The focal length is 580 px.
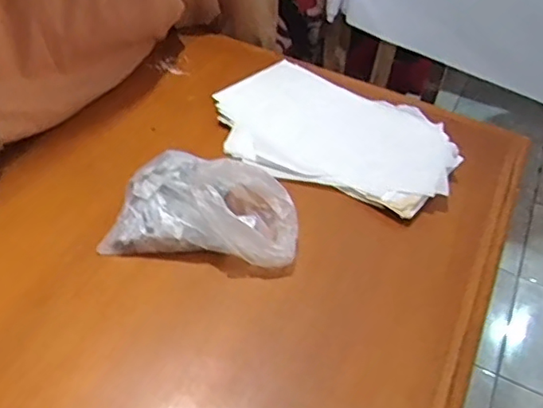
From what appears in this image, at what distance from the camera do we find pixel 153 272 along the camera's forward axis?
2.707 ft

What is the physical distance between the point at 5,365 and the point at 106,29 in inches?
22.56

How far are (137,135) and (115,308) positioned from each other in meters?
0.386

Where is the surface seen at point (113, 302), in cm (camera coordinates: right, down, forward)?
(-21.3, 13.2, 78.1)

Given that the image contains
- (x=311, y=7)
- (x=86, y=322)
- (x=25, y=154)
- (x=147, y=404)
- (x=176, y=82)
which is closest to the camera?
(x=147, y=404)

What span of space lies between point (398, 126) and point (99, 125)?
0.562 m

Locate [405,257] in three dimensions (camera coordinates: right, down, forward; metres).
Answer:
(0.204, 0.082, 0.885)

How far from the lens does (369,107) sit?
1.141m

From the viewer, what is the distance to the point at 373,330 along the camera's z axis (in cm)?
79.9

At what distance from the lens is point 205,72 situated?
117.8cm

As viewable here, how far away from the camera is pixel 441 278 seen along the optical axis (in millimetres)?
869

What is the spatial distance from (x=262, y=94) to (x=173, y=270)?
46.2 centimetres

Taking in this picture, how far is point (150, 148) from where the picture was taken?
103.0cm

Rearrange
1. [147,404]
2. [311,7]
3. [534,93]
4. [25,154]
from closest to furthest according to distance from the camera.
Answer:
[147,404] → [25,154] → [534,93] → [311,7]

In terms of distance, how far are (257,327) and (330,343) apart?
0.328 feet

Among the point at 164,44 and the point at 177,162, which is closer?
the point at 177,162

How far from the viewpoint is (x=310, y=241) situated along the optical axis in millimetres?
887

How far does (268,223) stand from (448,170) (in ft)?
1.156

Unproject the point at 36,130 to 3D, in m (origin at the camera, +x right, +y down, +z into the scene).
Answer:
(-0.392, -0.123, 0.967)

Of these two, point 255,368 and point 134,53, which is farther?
point 134,53

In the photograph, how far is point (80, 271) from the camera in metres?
0.812

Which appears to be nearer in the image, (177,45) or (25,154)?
(25,154)

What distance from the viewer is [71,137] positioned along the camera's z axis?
1041mm
